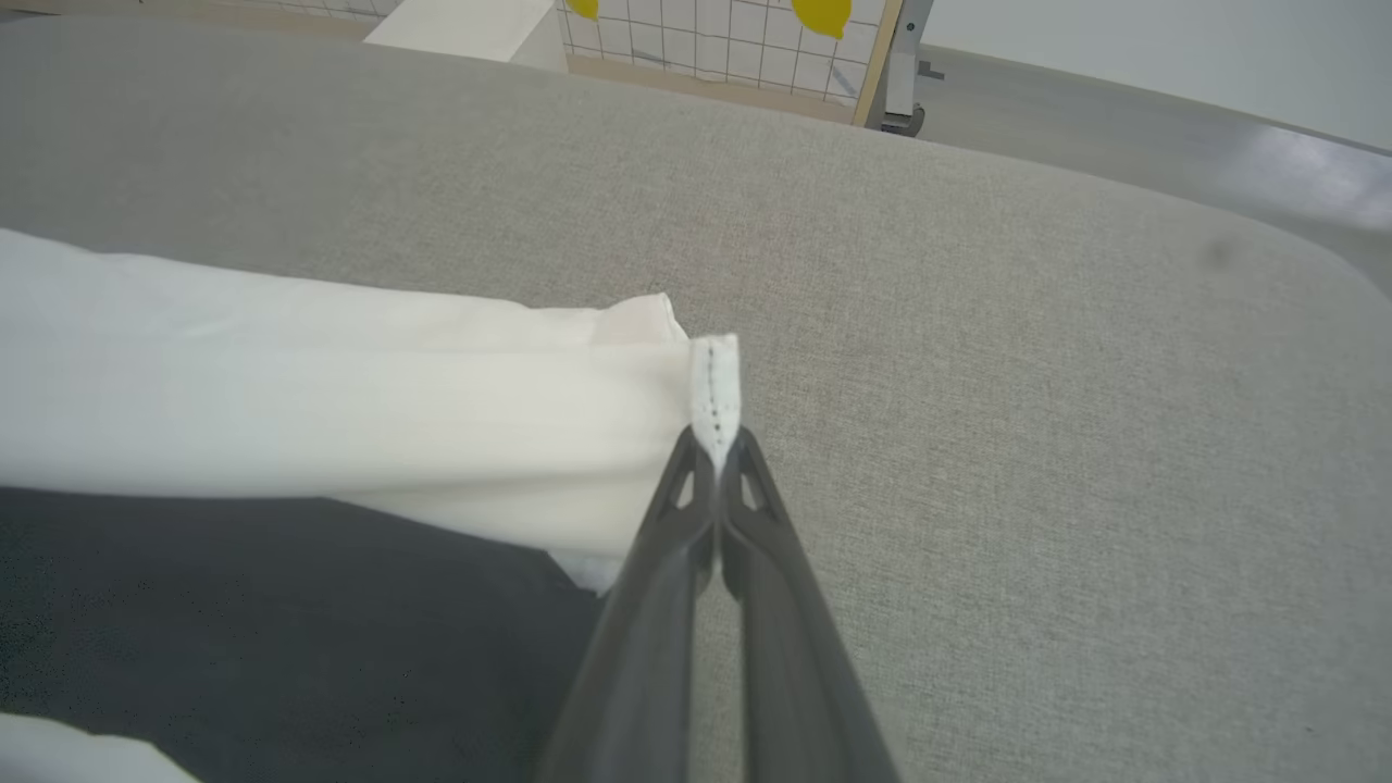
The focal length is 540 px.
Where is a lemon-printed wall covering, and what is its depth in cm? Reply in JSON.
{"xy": [775, 45], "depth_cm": 68.6}
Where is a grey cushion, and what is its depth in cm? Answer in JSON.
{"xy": [1070, 365], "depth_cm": 22.6}
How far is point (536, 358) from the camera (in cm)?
18.6
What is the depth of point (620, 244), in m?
0.24
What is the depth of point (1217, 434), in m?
0.22
